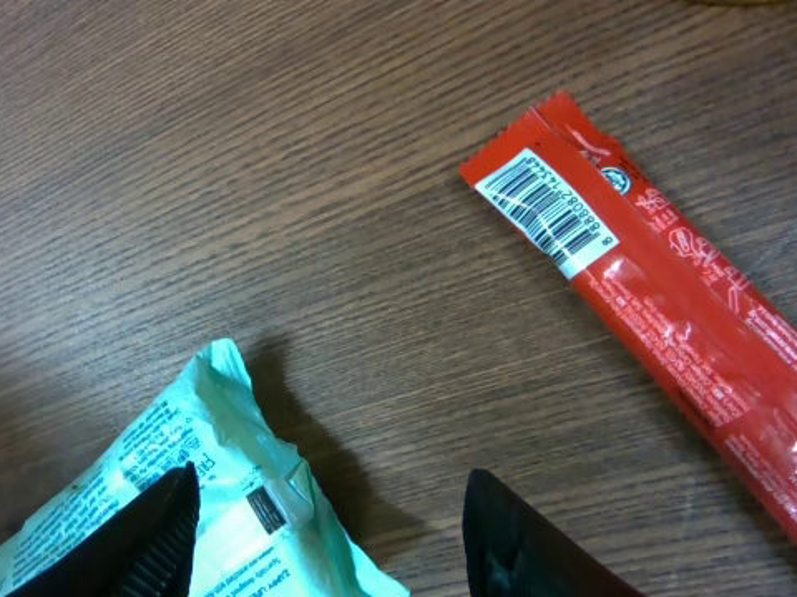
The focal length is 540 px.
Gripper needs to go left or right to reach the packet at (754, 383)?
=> right
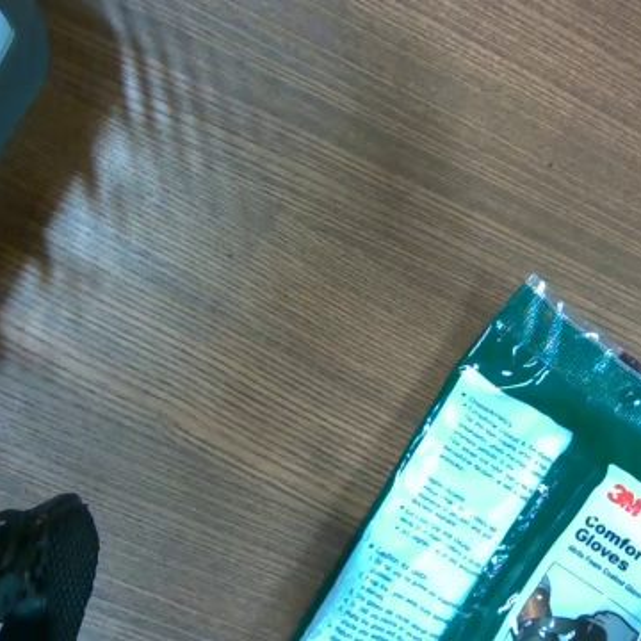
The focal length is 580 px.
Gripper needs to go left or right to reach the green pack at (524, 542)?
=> right
